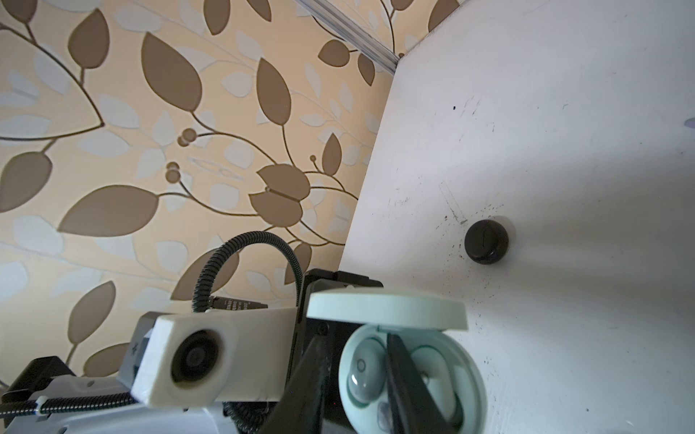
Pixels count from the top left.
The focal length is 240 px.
**Question:** Could you check which is nearer to the camera, the point at x=295, y=404 or the shut black case at x=485, y=243? Tell me briefly.
**Answer:** Looks like the point at x=295, y=404.

**Question:** Say the depth of the open case at x=466, y=378. Tell me briefly.
**Answer:** Estimated at 8.1 centimeters.

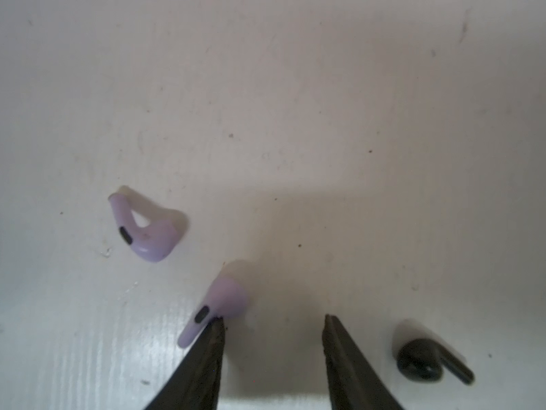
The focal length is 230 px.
**Question:** Say the depth of the black earbud at x=424, y=362. Tell me briefly.
**Answer:** Estimated at 9.4 centimeters.

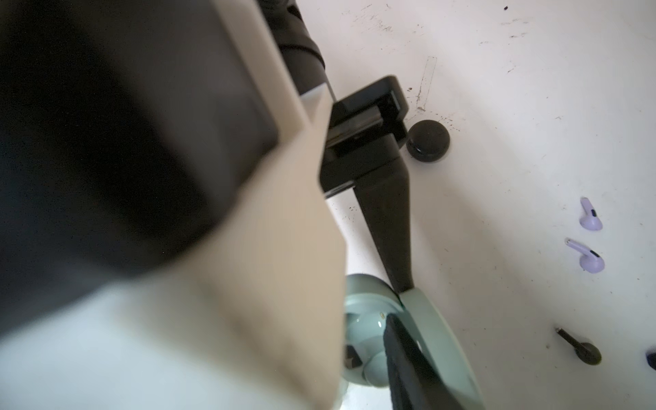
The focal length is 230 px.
**Question:** Say the depth of the point at x=342, y=116. Tell me briefly.
**Answer:** Estimated at 8.5 centimeters.

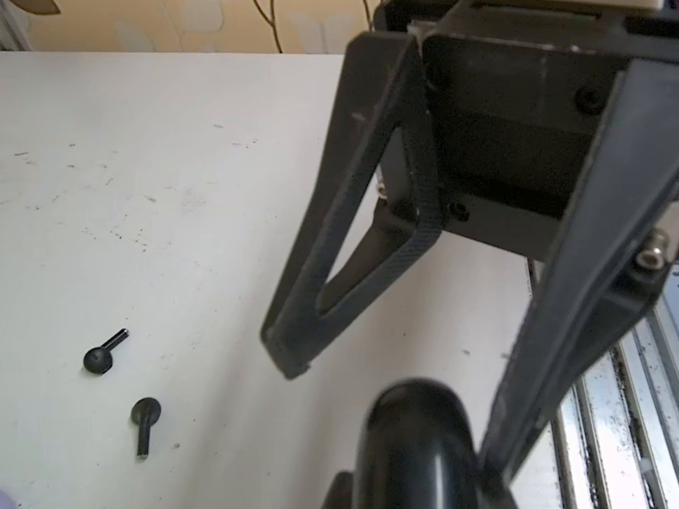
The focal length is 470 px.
**Question:** Say the depth of the point at x=575, y=119. Tell me briefly.
**Answer:** Estimated at 10.4 centimeters.

